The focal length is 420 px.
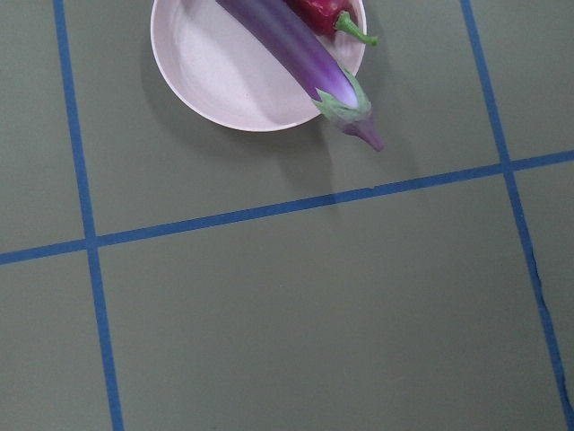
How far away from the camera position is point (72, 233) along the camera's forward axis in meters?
0.39

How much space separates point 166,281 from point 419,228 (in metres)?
0.24

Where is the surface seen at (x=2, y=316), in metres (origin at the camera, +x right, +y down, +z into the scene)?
(-0.263, 0.092, 0.382)

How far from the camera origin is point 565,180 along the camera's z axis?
405 millimetres

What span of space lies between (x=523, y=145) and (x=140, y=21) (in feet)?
1.30

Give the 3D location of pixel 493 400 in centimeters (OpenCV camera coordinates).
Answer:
(19.1, 16.9, 38.4)

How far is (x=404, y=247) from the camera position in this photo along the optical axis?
15.60 inches

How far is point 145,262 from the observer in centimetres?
39.0

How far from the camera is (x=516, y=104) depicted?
412 millimetres

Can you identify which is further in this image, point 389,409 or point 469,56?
point 469,56

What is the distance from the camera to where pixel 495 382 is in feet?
1.26

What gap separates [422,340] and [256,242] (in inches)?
7.11

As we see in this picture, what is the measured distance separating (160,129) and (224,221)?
10.9cm

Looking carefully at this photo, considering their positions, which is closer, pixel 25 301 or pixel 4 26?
pixel 25 301

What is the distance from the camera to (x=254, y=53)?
40.9 centimetres

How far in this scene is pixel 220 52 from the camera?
0.41 metres

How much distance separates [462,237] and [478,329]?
8.7cm

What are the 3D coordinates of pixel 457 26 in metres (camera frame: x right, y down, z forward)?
(0.172, -0.192, 0.419)

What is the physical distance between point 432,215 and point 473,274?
6.8 centimetres

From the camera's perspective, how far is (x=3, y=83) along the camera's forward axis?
40.4 cm
